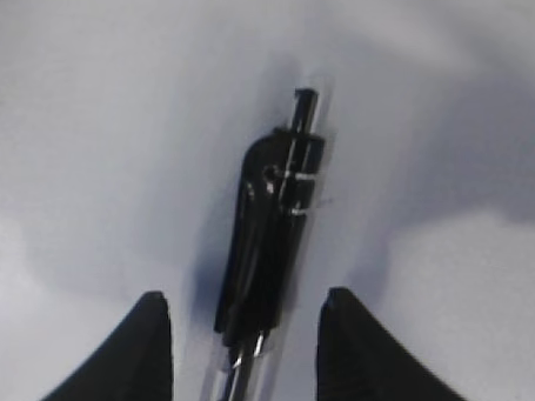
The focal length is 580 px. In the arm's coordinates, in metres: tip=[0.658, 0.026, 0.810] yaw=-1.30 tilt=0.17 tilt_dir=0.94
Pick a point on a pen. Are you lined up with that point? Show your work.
Pen: at (282, 161)
Spot straight below the gripper: (242, 301)
Gap right in the image ≈ 0.008 m
Gap up in the image ≈ 0.031 m
Image right, in the arm's axes = (cos(yaw), sin(yaw)) = (cos(-1.30), sin(-1.30)) = (0.267, -0.964)
Image up, in the arm's axes = (-sin(yaw), cos(yaw)) = (0.964, 0.267)
Move = gap right * image right + gap up * image up = 0.008 * (0.267, -0.964) + 0.031 * (0.964, 0.267) = (0.032, 0.001) m
Target = tip + move = (0.658, 0.026) + (0.032, 0.001) = (0.690, 0.027) m
Length of the move = sqrt(0.032^2 + 0.001^2) = 0.032 m
Lined up (within 0.02 m)? 0.032 >= 0.02, so no
